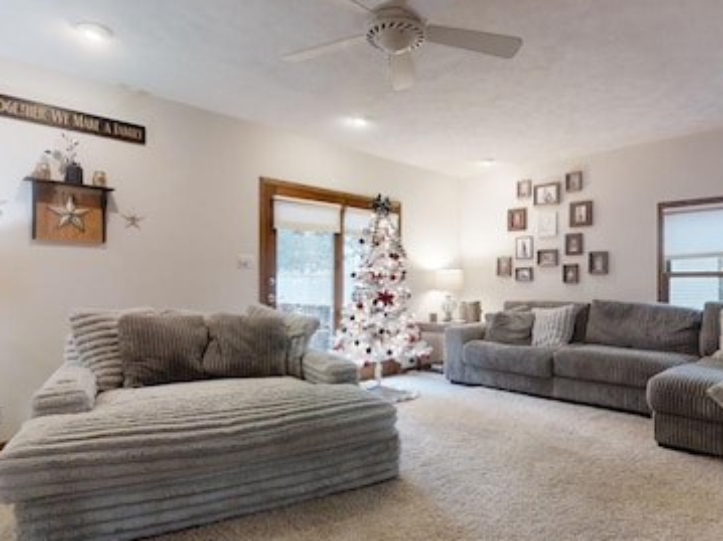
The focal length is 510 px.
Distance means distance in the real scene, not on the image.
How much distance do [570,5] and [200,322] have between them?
2.74 metres

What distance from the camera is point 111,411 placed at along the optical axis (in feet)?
7.73

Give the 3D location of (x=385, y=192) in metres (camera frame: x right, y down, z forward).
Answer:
(0.30, -0.89, 5.76)

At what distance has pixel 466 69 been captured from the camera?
3342 mm

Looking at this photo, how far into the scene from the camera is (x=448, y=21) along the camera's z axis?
9.02 feet

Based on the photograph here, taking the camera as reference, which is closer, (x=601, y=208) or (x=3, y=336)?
(x=3, y=336)

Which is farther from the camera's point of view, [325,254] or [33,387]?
[325,254]

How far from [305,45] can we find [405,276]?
309 cm

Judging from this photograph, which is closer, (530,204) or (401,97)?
(401,97)

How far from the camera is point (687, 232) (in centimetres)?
469

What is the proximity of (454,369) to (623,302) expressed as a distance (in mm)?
1822

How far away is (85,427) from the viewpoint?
217 centimetres

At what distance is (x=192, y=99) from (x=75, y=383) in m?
2.44

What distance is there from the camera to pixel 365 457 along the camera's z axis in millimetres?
2626

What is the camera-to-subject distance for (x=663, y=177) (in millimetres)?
4803

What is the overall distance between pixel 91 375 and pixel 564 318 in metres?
4.01

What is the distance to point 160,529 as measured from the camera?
2196 millimetres

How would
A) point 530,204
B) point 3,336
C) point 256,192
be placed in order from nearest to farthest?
point 3,336 → point 256,192 → point 530,204

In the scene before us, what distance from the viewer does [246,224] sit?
15.0ft

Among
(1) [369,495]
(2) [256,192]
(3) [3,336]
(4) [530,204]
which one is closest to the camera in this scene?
(1) [369,495]

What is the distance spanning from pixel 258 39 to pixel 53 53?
4.52ft

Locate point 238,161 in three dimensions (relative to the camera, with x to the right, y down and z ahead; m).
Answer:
(-1.06, -0.95, 4.56)

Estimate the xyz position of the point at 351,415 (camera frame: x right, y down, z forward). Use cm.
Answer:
(-4, 75, 261)
